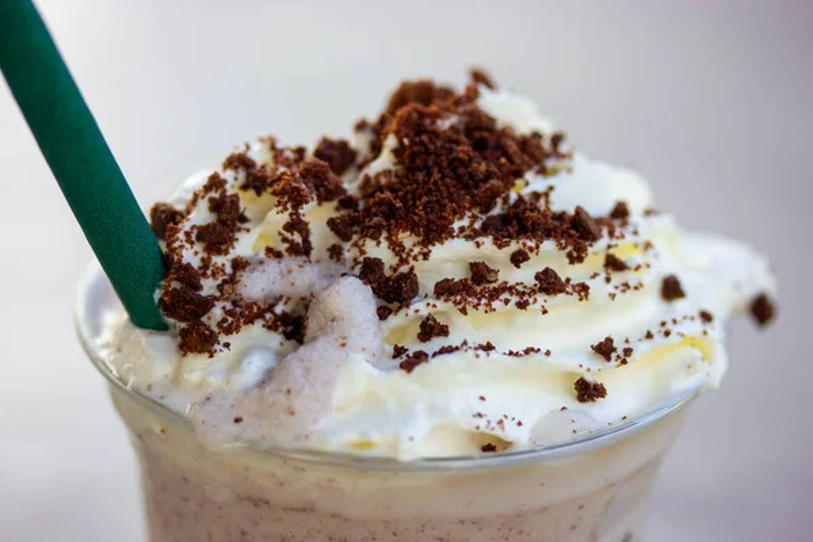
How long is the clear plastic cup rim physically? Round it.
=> 9 cm
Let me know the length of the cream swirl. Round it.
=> 10 cm
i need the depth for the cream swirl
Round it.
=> 21 cm
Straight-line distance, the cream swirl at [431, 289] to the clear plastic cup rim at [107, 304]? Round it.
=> 5 cm
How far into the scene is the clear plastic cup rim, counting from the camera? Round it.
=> 23 cm
